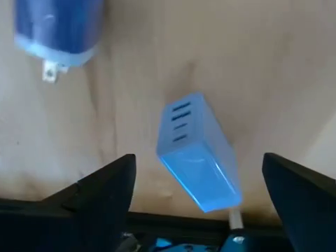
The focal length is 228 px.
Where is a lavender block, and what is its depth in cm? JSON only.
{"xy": [199, 164], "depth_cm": 10.8}
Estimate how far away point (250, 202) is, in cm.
20.5
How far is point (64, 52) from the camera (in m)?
0.09
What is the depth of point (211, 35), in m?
0.12
